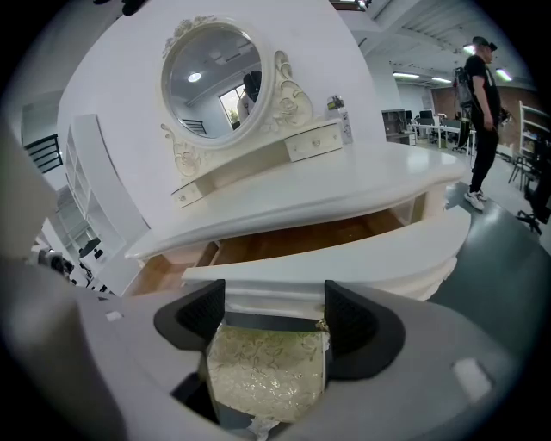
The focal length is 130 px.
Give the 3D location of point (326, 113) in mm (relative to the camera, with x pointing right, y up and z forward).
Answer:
(194, 386, 388)

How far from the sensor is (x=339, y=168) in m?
0.206

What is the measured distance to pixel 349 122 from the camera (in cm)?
36.6

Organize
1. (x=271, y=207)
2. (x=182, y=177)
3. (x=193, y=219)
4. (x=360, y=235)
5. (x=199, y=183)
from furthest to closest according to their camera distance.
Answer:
(x=182, y=177), (x=199, y=183), (x=193, y=219), (x=360, y=235), (x=271, y=207)

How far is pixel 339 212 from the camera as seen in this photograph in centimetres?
13.4

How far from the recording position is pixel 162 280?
344mm

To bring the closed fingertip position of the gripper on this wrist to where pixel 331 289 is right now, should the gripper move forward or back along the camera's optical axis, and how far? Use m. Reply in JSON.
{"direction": "back", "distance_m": 0.036}

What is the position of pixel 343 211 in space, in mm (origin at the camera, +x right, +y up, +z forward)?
(75, 7, 132)

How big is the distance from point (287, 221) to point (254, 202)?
75 millimetres

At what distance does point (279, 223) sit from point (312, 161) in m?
0.249

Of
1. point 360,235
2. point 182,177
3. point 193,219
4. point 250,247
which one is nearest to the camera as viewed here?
point 360,235

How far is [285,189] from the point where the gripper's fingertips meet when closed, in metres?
0.142

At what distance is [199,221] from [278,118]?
0.446 meters

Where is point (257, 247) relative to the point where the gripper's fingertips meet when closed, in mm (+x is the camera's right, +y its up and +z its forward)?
(-34, -22, 212)

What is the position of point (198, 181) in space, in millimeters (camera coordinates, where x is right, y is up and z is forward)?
(-312, 150, 484)

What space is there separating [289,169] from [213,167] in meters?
0.287

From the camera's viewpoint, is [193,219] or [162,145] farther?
[162,145]

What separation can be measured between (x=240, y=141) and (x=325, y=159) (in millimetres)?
348

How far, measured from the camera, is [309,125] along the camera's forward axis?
41.4 centimetres

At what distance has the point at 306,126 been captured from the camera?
41.6cm

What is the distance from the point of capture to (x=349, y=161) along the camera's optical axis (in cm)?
22.2

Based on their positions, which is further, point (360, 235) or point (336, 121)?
point (336, 121)

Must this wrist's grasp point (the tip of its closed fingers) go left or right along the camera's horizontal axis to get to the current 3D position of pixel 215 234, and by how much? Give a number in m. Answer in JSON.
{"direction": "left", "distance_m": 0.086}

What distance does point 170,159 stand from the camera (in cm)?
52.7

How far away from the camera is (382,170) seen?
0.147 metres

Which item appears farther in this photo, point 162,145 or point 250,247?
point 162,145

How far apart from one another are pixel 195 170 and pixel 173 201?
178 millimetres
